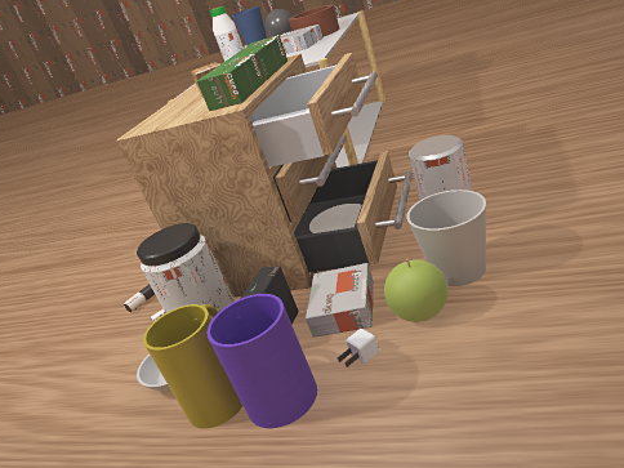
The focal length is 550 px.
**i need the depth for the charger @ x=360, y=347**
From where the picture was taken, the charger @ x=360, y=347 is about 0.569 m away.

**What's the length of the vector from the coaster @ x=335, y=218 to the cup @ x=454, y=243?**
The coaster @ x=335, y=218 and the cup @ x=454, y=243 are 0.281 m apart.

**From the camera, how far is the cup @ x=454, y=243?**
The range from the camera to the cup @ x=454, y=243 is 0.603 m.

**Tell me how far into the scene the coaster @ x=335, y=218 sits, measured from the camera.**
Measured from the camera, the coaster @ x=335, y=218 is 0.854 m away.

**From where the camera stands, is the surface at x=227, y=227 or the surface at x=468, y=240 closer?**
Out of the surface at x=227, y=227 and the surface at x=468, y=240, closest to the camera is the surface at x=468, y=240.

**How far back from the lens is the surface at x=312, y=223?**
The surface at x=312, y=223 lies at roughly 0.864 m from the camera.

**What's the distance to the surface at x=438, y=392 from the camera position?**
From the viewpoint of this photo, the surface at x=438, y=392 is 0.515 m away.

